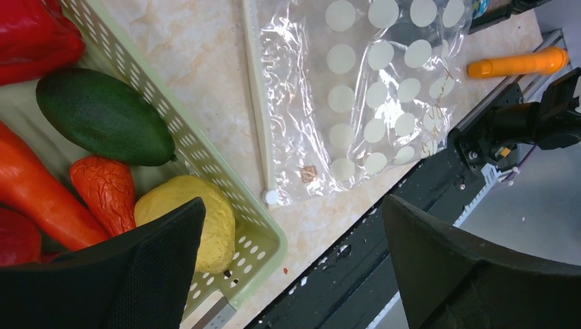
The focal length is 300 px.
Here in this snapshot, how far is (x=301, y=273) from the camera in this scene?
34.4 centimetres

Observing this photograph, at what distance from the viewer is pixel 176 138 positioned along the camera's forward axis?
25.3cm

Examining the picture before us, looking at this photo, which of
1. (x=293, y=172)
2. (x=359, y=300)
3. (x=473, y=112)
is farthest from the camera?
(x=473, y=112)

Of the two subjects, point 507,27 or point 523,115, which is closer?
point 523,115

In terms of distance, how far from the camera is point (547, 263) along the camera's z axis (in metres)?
0.065

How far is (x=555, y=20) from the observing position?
60.1cm

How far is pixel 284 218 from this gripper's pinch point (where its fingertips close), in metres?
0.186

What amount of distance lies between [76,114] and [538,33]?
0.757m

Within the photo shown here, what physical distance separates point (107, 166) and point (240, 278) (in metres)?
0.133

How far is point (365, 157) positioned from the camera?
36.5 centimetres

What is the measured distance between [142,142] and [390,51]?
0.848 ft

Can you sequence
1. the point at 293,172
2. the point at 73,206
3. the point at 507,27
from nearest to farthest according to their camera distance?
the point at 73,206 → the point at 293,172 → the point at 507,27

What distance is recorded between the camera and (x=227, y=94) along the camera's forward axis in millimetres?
300

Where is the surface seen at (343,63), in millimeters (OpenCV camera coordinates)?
(53, -110, 321)

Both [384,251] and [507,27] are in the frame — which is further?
[507,27]

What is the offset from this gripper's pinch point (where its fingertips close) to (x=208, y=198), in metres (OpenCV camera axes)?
(-0.067, 0.007, 0.080)

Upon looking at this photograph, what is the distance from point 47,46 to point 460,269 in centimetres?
25.4

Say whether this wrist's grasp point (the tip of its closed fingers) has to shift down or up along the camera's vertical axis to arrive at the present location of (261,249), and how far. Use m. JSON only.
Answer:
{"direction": "down", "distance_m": 0.051}

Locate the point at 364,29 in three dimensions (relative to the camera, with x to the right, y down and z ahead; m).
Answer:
(0.072, -0.140, 0.306)

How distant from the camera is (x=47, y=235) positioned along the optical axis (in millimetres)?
214

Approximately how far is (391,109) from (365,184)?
0.327 ft

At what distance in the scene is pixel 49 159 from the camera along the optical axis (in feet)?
0.753

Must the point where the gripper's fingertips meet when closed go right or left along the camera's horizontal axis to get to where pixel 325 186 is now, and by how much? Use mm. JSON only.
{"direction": "right", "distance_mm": 35}

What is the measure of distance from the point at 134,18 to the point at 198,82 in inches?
2.94

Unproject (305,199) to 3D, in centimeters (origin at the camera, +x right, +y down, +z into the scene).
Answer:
(1.2, 4.1, 34.2)

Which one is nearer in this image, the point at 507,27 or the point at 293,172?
the point at 293,172

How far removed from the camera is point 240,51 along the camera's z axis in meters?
0.305
